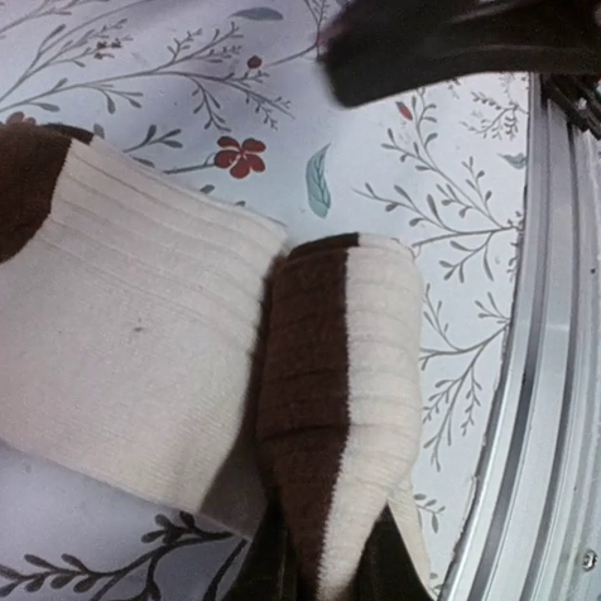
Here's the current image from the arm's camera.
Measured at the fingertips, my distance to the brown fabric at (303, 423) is 3 centimeters.
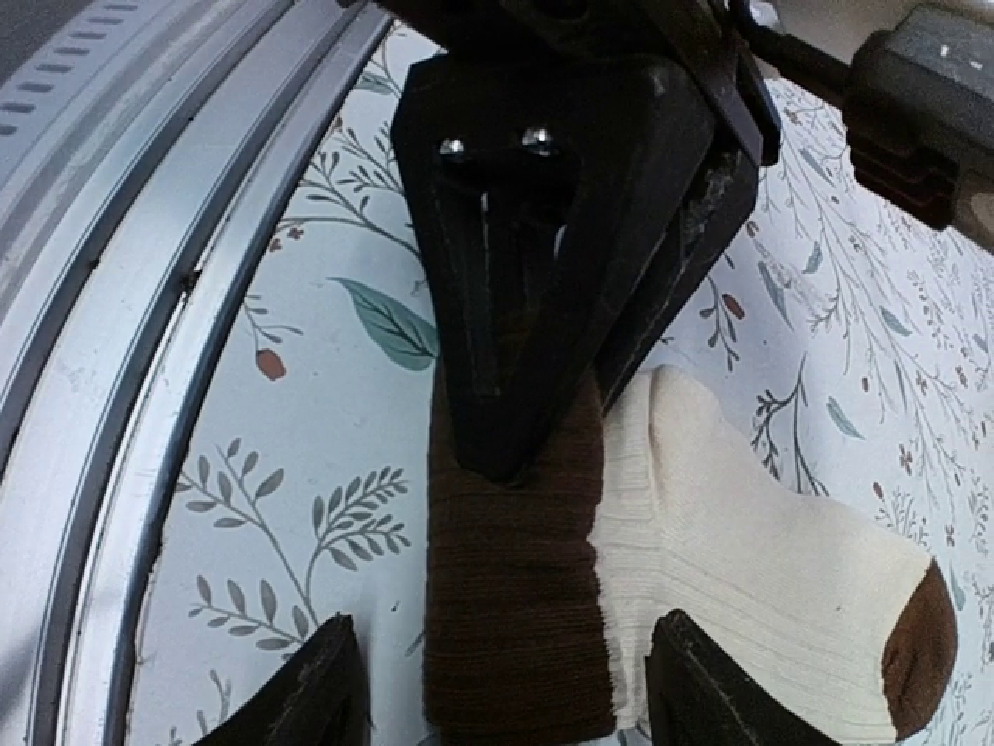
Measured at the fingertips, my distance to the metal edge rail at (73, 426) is 11 centimeters.
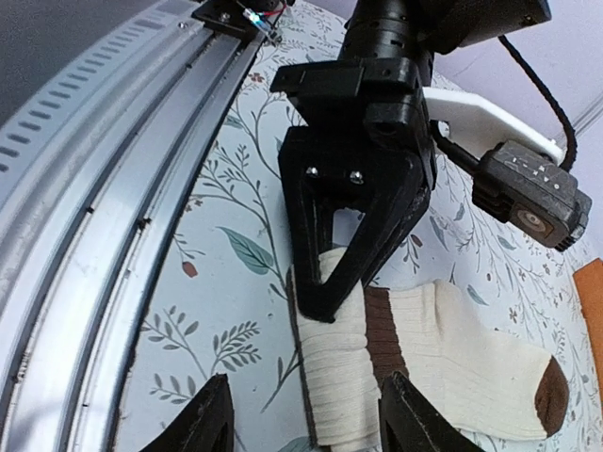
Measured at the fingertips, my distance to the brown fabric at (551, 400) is 22 centimeters.
